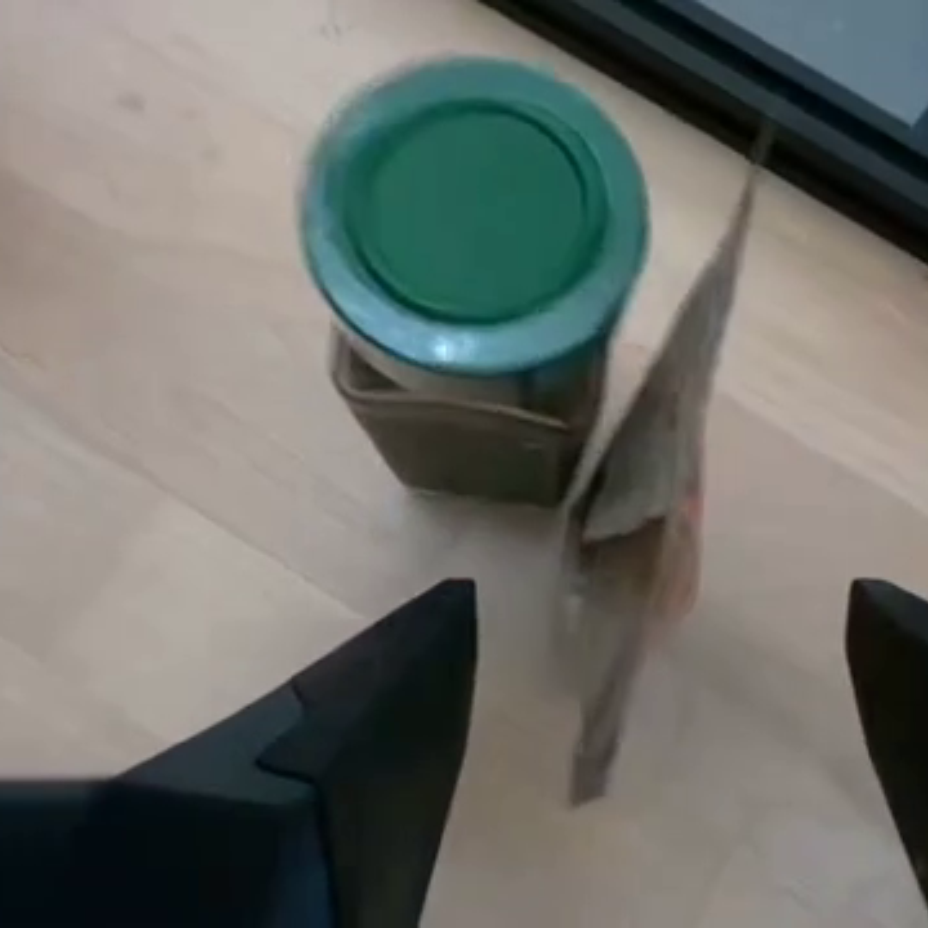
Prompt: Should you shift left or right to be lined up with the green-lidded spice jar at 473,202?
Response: Easy: left.

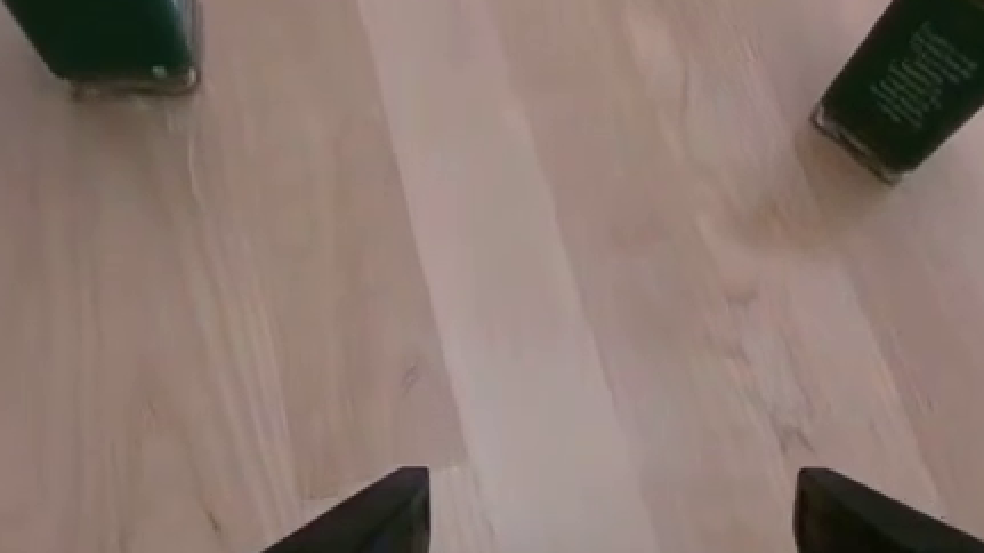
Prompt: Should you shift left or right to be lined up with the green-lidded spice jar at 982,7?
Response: Easy: right.

